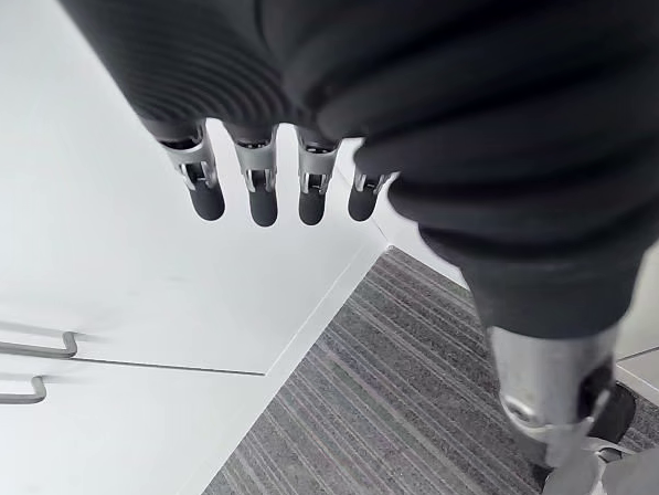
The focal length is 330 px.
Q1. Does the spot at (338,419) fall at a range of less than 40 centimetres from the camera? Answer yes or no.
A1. no

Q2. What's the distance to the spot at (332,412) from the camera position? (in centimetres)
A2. about 75.9 centimetres

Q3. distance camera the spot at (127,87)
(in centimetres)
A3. about 7.9 centimetres

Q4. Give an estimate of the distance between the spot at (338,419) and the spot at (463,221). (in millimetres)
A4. about 790 millimetres

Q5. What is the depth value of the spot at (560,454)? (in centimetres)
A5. about 10.8 centimetres

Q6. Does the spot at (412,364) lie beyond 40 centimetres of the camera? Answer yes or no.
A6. yes

